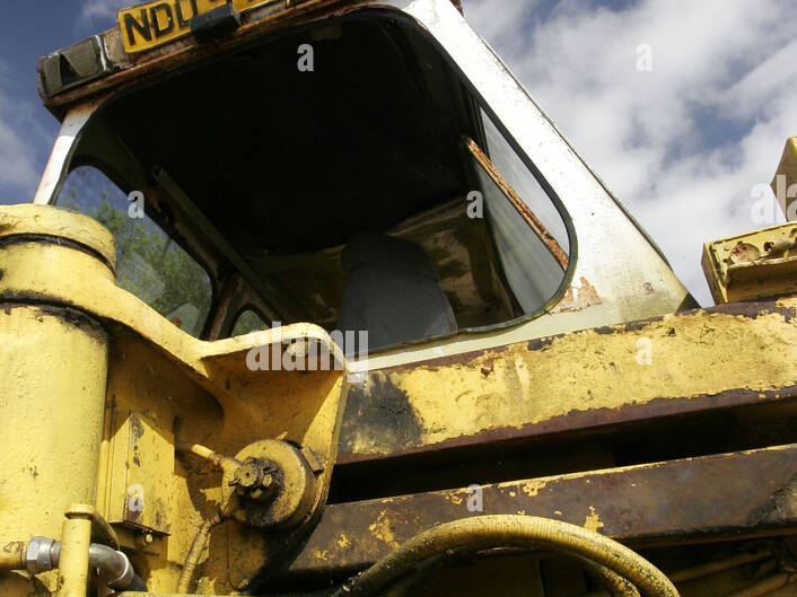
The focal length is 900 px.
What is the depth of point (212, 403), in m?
1.43
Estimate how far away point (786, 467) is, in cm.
119.6
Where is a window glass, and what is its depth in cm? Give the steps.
Location: (141, 251)
Endpoints: (72, 172), (204, 323)
Size in the image = sqrt((204 - 72)^2 + (323 - 172)^2) = 201 px
Real size ≈ 60.8 cm
Distance from the camera = focal length * real size / size in the image = 900 * 60.8 / 201 = 272.2 cm
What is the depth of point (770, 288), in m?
1.34
